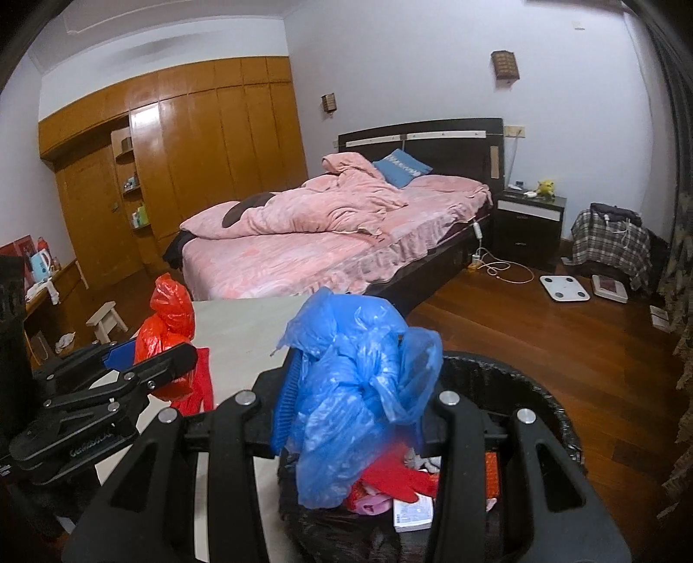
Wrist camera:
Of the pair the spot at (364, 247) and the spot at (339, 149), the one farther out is the spot at (339, 149).
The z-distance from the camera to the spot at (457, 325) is 118 centimetres.
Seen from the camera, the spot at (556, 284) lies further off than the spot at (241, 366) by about 83 centimetres.
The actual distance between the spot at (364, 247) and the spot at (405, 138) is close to 174 centimetres.
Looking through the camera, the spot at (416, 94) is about 192 centimetres away.
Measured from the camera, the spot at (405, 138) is 219 centimetres away.
